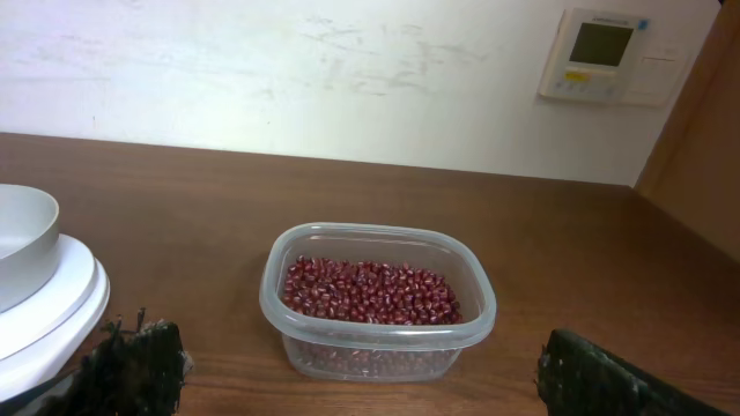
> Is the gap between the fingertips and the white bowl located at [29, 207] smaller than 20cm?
no
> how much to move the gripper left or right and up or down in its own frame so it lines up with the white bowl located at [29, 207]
left by 26.3cm, then down by 4.9cm
